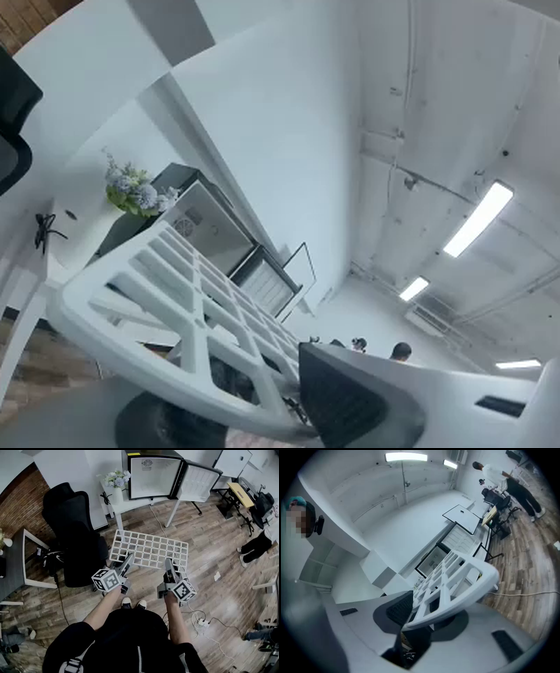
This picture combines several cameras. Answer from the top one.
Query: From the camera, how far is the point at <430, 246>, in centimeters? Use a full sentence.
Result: From where the picture was taken, the point at <430, 246> is about 248.4 cm away.
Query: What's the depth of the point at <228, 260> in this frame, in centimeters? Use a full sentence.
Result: In this image, the depth of the point at <228, 260> is roughly 83.3 cm.
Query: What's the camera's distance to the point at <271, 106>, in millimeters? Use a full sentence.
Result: From the lens, the point at <271, 106> is about 1152 mm away.
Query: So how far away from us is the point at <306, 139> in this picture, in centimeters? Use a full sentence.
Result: The point at <306, 139> is at a depth of 151.3 cm.
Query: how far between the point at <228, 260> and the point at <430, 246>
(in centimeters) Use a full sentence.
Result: Measured in 3D, the distance from the point at <228, 260> to the point at <430, 246> is 275.9 cm.
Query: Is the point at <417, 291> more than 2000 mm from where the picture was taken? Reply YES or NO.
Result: YES
